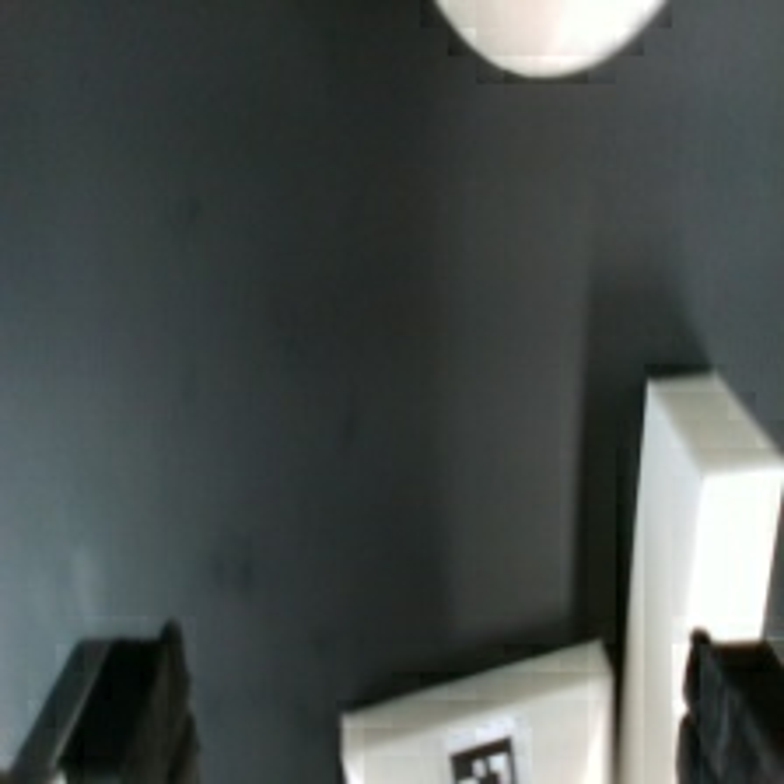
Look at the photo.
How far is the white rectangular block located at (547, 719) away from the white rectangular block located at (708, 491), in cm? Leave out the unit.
7

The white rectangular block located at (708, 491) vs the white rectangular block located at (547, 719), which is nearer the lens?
white rectangular block located at (708, 491)

